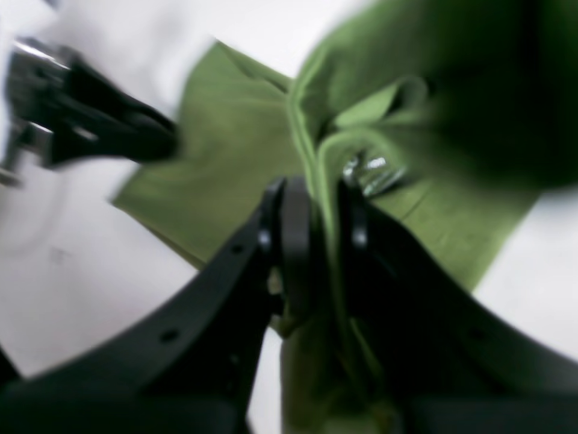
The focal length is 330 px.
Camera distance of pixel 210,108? 31.1 centimetres
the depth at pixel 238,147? 29.2 centimetres
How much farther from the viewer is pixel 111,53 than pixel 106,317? 8.9 centimetres
